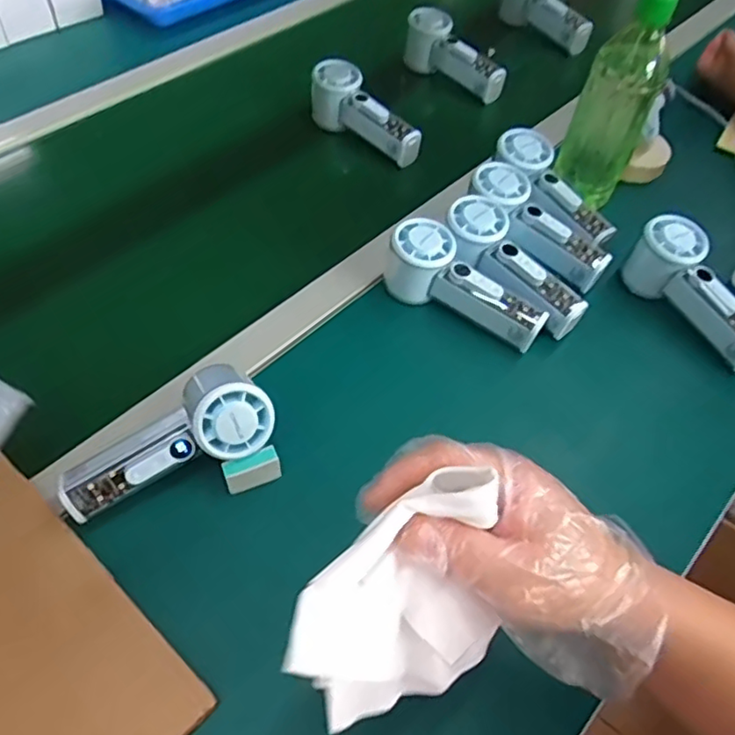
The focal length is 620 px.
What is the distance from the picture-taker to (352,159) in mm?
770

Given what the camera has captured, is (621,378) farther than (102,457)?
Yes

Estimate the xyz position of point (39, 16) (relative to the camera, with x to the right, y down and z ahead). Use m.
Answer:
(-0.435, -0.464, 0.832)

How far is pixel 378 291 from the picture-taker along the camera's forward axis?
1.927 feet

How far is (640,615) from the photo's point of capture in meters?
0.272

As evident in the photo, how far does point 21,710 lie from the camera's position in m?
0.333

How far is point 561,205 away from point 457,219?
0.414 feet

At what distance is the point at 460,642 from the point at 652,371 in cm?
43.9

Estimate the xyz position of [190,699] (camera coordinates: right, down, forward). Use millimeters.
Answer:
(-106, 199, 358)

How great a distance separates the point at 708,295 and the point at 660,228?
0.241 ft

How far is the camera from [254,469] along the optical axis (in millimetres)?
441

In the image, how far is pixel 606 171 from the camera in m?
0.642

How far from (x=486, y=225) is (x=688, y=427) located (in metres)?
0.323

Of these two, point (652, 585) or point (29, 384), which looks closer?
point (652, 585)

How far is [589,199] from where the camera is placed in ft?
2.229

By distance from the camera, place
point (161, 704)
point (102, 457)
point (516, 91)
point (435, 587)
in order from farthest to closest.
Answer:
point (516, 91) > point (102, 457) > point (161, 704) > point (435, 587)

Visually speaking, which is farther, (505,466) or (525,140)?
(525,140)

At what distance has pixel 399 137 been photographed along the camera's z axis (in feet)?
2.279

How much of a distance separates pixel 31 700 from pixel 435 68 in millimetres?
805

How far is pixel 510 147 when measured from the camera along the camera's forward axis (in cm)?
62.8

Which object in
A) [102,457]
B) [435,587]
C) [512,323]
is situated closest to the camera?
[435,587]

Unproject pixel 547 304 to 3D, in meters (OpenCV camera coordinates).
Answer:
(0.155, -0.054, 0.538)

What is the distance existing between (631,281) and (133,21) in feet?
2.488
